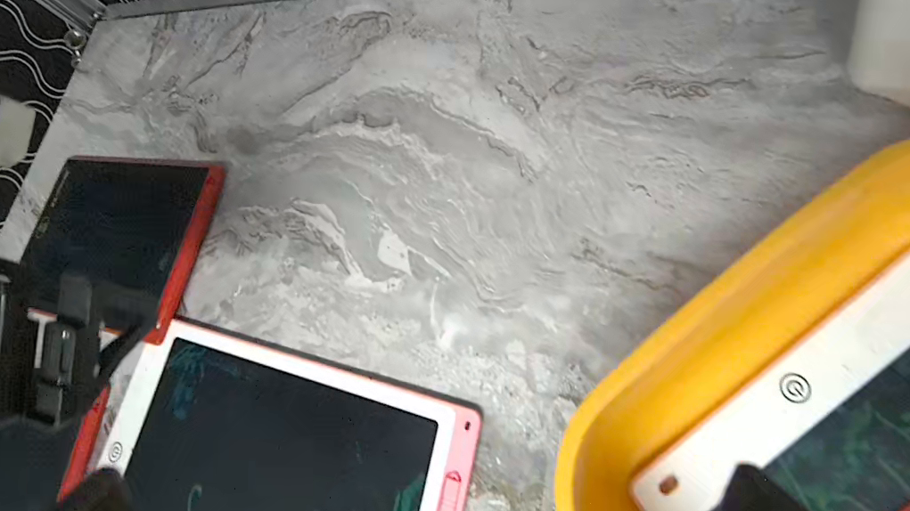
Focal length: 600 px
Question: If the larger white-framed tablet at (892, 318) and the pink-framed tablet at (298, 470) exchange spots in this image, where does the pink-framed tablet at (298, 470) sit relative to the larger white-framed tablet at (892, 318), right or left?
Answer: right

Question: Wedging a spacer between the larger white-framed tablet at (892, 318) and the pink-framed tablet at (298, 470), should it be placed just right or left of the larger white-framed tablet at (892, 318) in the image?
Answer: left

